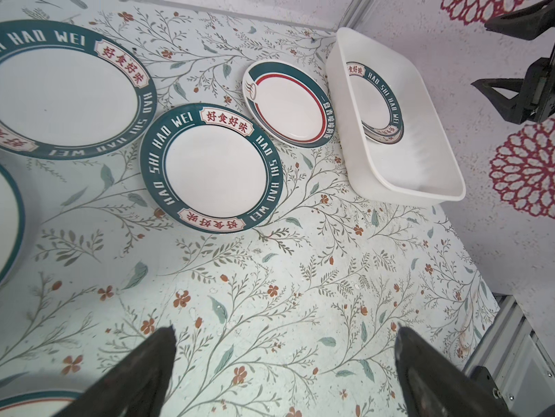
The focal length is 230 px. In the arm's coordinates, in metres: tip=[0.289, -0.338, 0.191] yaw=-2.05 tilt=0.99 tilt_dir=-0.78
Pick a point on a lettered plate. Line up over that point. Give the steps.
Lettered plate: pixel (64, 91)
Going straight down, the gripper lands at: (214, 331)
Gap right in the picture ≈ -0.201 m
Gap up in the picture ≈ 0.233 m
Picture right, in the arm's axes = (cos(yaw), sin(yaw)) = (cos(-2.05), sin(-2.05)) = (-0.461, -0.887)
Picture up, in the arm's axes = (-sin(yaw), cos(yaw)) = (0.887, -0.461)
Move = gap right × picture right + gap up × picture up = -0.201 × (-0.461, -0.887) + 0.233 × (0.887, -0.461) = (0.299, 0.071) m
Target = tip + move = (0.289, -0.338) + (0.299, 0.071) = (0.588, -0.267) m
Length of the move = √(0.299² + 0.071²) = 0.307 m
Lined up to begin with (within 0.02 m)? 0.307 ≥ 0.02, so no
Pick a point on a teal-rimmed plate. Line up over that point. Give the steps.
Teal-rimmed plate: pixel (288, 105)
Going straight down, the gripper lands at: (214, 331)
Gap right in the picture ≈ 0.083 m
Gap up in the picture ≈ 0.342 m
Picture right, in the arm's axes = (cos(yaw), sin(yaw)) = (cos(-2.05), sin(-2.05)) = (-0.461, -0.887)
Picture up, in the arm's axes = (-sin(yaw), cos(yaw)) = (0.887, -0.461)
Move = gap right × picture right + gap up × picture up = 0.083 × (-0.461, -0.887) + 0.342 × (0.887, -0.461) = (0.265, -0.231) m
Target = tip + move = (0.289, -0.338) + (0.265, -0.231) = (0.554, -0.569) m
Length of the move = √(0.265² + (-0.231)²) = 0.352 m
Lined up to begin with (within 0.02 m)? 0.352 ≥ 0.02, so no
